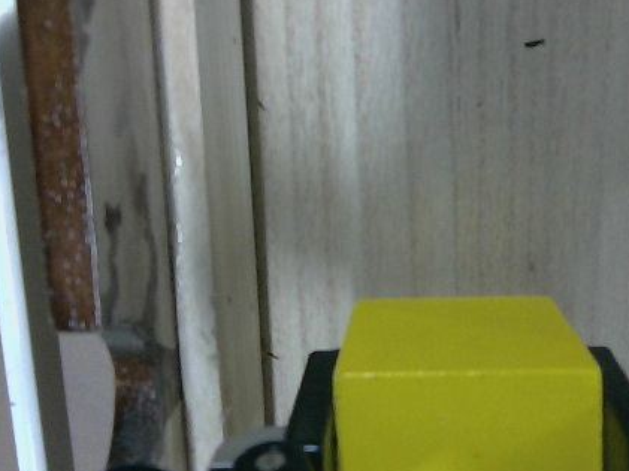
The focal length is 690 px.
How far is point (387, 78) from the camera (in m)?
0.18
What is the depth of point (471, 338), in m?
0.14
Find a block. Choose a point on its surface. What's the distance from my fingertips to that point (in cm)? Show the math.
Where the fingertips would meet: at (458, 386), depth ≈ 16.0 cm
Block: at (465, 395), depth ≈ 12.5 cm
Forward = object depth − fingertip depth = 12.5 − 16.0 = -3.5 cm
Right of the fingertips ≈ -0.1 cm
Down from the fingertips ≈ -1.1 cm
Distance = √(forward² + right² + down²) = √((-3.5)² + (-0.1)² + (-1.1)²) = 3.7 cm
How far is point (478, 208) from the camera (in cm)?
18.9
